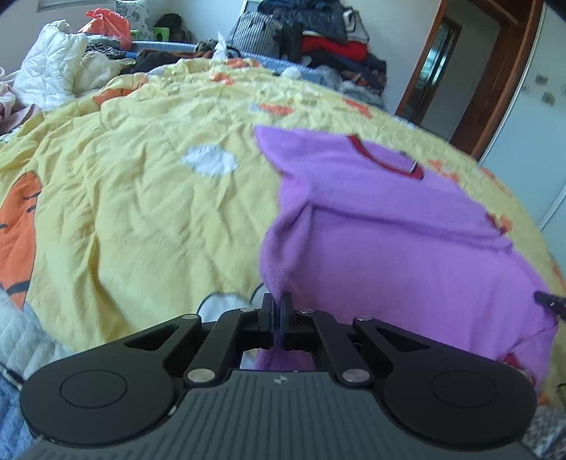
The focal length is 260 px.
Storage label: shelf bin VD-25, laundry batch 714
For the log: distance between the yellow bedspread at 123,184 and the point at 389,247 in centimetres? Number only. 27.8
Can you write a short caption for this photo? A purple garment is spread out on a bed, with clothes and bags piled behind it.
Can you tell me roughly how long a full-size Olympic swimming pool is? 50 metres
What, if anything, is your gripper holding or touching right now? The gripper's fingertips are at the edge of the purple cloth, though it's hard to tell whether they are gripping it.
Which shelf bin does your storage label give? VD-25
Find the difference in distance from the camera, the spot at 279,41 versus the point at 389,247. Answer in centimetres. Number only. 131.6
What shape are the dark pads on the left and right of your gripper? Rounded
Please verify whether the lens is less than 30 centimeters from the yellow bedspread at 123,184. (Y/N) Y
